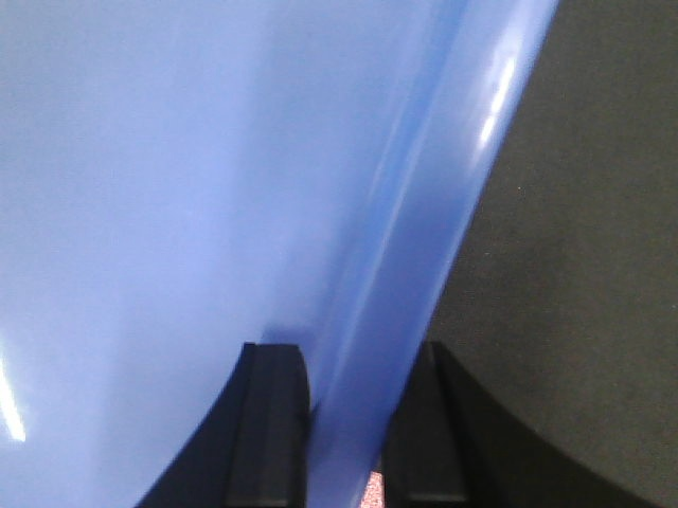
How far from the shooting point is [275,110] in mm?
127

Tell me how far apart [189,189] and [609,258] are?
30.5 cm

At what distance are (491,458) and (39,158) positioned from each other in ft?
0.408

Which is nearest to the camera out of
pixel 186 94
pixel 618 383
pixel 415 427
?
pixel 415 427

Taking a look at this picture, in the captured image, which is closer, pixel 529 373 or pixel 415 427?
pixel 415 427

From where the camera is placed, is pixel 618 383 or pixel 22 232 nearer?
pixel 22 232

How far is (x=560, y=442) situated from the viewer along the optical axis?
1.046ft

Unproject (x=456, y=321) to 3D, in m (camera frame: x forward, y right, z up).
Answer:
(0.349, 0.079, -0.057)

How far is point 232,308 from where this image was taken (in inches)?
5.38

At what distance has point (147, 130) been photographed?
130mm

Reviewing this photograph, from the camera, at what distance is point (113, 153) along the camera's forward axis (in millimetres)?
132

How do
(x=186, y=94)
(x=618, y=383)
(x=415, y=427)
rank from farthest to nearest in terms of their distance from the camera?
(x=618, y=383), (x=186, y=94), (x=415, y=427)

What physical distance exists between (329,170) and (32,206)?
0.253ft

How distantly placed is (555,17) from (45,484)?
0.421m

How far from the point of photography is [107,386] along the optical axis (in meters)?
0.142

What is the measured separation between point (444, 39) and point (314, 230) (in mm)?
53

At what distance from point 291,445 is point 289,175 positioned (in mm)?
70

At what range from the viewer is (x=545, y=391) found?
32.9cm

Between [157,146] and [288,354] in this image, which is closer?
[288,354]

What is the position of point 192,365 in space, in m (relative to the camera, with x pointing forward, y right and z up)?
(0.142, -0.039, -0.035)

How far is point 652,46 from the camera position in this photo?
0.381m

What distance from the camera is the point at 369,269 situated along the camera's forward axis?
0.353 ft

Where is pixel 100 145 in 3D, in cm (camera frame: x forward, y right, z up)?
(13.1, -5.9, 2.3)
